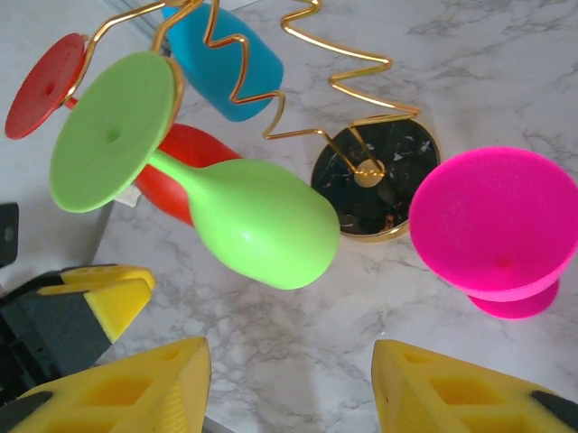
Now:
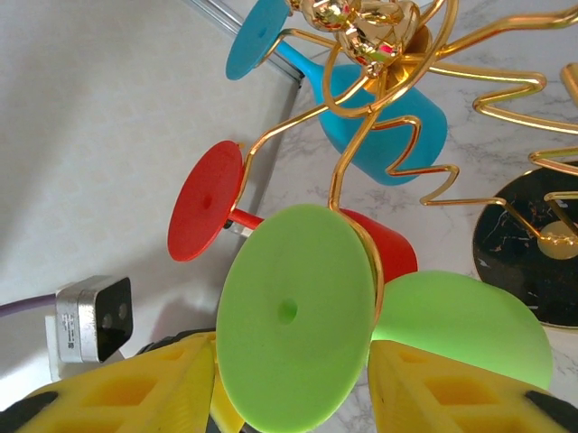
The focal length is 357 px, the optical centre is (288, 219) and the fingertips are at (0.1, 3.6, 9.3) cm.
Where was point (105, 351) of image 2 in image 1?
out of view
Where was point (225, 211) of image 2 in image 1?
[64, 93]
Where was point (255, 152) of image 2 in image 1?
[98, 38]
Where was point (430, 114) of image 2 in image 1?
[264, 52]
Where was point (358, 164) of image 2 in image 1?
[207, 96]
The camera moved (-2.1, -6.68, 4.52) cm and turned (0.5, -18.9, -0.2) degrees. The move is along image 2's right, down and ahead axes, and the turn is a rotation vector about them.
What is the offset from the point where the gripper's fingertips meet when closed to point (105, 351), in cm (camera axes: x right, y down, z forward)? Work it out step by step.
Same point in image 1: out of view, so can't triangulate
Estimated depth ≈ 20.0 cm
Right of the camera ≈ -10.4 cm
Down from the camera ≈ 7.5 cm
From the fingertips = (right, down, depth) − fingertips = (-10.4, 7.5, 20.0) − (0.1, 3.6, 9.3) = (-10.5, 3.9, 10.7) cm
Is that point where the fingertips would close? no
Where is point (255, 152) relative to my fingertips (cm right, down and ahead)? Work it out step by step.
Same point in image 1: (98, 38)
Lens distortion: small
With the camera's turn undone = (98, 38) rotated by (-0.5, 18.9, 0.2) degrees = (232, 60)
Parallax in y = 60 − 152 = -92 px
Pixels from centre = 60 − 219 = -159 px
Depth = (focal length × move down − pixels from centre × move ahead) / parallax = (357 × (-6.68) − (-159) × 4.52) / (-92) = (-2384.76 − (-718.68)) / (-92) = -1666.08 / (-92) = 18.1 cm
Right of the camera = (x − centre x) × depth / focal length = (255 − 288) × 18.1 / 357 = -1.7 cm
Down from the camera = (y − centre y) × depth / focal length = (152 − 219) × 18.1 / 357 = -3.4 cm
From the fingertips = (right, down, depth) − fingertips = (-1.7, -3.4, 18.1) − (0.1, 3.6, 9.3) = (-1.8, -7.0, 8.8) cm
Is that point where the fingertips would close? no
